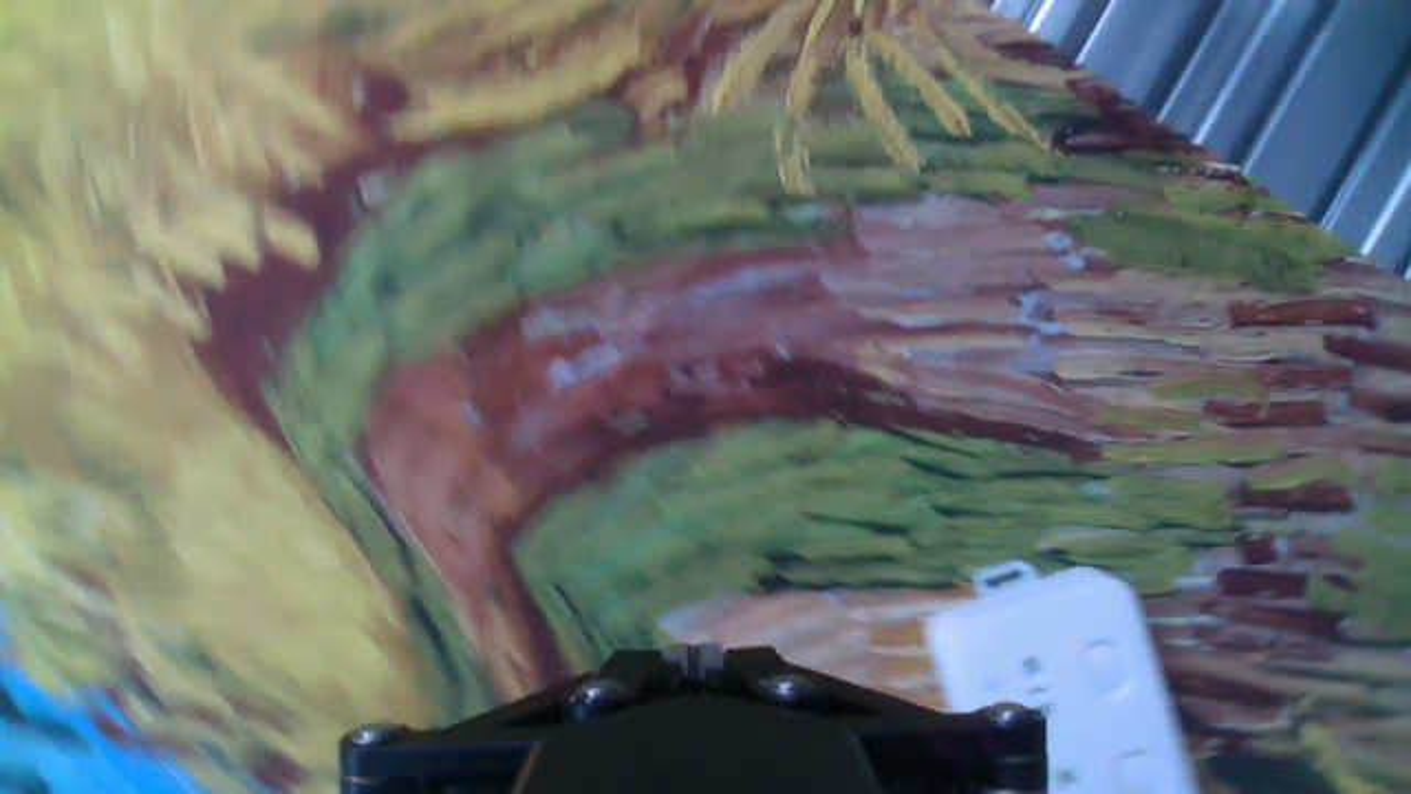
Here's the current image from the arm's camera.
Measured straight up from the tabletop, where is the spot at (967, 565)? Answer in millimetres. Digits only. 0
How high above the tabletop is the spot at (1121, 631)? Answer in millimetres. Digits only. 27
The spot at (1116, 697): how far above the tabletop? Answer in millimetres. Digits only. 27
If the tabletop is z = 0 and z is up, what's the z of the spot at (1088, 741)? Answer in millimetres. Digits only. 27
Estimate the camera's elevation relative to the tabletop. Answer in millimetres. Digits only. 395
